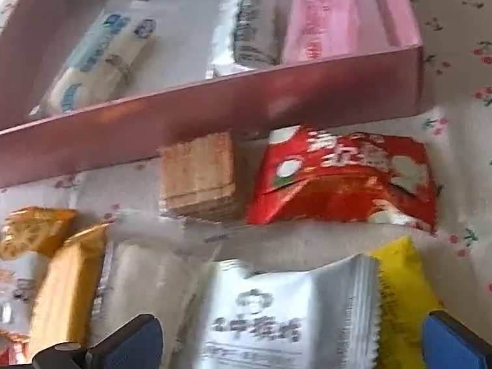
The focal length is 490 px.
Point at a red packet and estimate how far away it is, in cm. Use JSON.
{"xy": [344, 178], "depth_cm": 19.0}
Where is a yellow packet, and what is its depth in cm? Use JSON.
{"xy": [406, 341], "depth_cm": 15.5}
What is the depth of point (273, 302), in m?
0.163
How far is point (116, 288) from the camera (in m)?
0.189
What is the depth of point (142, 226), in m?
0.226
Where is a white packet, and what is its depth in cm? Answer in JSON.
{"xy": [286, 338], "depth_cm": 15.4}
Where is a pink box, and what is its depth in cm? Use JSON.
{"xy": [194, 120], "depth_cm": 22.1}
